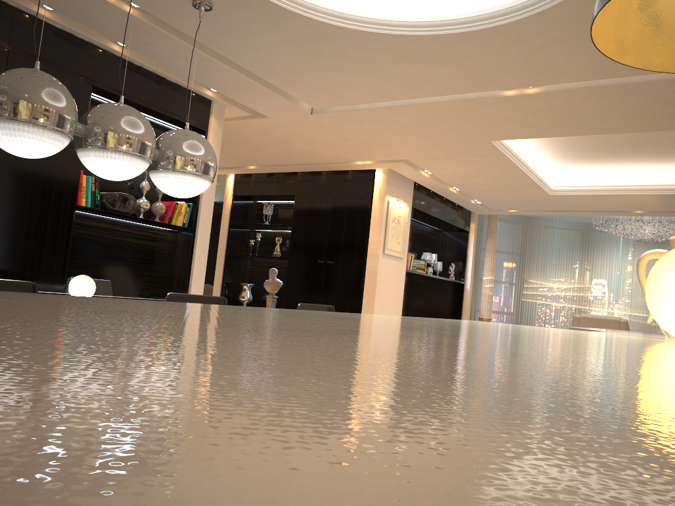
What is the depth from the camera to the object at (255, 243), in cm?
902.1
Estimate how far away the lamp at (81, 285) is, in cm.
293.7
